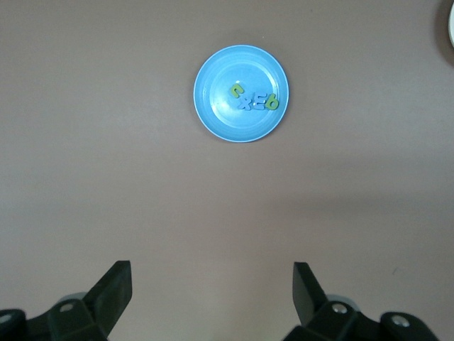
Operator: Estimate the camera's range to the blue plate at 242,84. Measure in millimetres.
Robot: 589 millimetres
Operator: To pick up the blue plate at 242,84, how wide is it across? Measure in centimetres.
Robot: 19.8 centimetres
